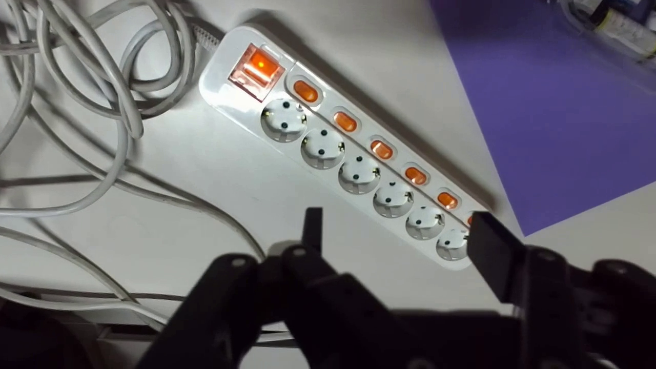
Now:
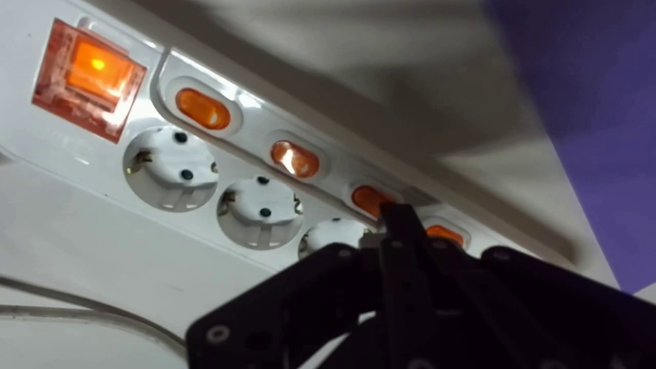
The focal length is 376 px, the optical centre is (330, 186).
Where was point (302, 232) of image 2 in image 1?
[341, 164]
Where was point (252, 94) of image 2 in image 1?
[329, 87]
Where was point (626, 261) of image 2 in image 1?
[524, 212]
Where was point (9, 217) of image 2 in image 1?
[173, 141]
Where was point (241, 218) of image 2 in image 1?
[308, 153]
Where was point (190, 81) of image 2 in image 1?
[302, 77]
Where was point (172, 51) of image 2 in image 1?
[297, 63]
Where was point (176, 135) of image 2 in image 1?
[283, 103]
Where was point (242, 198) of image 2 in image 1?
[310, 142]
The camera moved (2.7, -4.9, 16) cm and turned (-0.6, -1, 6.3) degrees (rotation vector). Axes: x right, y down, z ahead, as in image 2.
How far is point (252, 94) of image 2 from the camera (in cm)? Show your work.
In image 1: (329, 87)
Lens distortion: small
With the camera's turn undone = (329, 87) rotated by (0.6, 1, -6.3) degrees = (324, 83)
Parallax in x = 324 - 252 = 72 px
Pixels from centre = 324 - 330 = -6 px
Depth = (focal length * move right - pixels from centre * move ahead) / parallax = (376 * 2.7 - (-6) * 16) / 72 = (1015.2 - (-96)) / 72 = 1111.2 / 72 = 15.4 cm
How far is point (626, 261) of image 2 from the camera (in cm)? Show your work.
In image 1: (524, 212)
Lens distortion: small
With the camera's turn undone = (524, 212) rotated by (0.6, 1, -6.3) degrees = (534, 186)
Parallax in x = 534 - 626 = -92 px
Pixels from centre = 534 - 330 = 204 px
Depth = (focal length * move right - pixels from centre * move ahead) / parallax = (376 * 2.7 - 204 * 16) / (-92) = (1015.2 - 3264) / (-92) = -2248.8 / (-92) = 24.4 cm
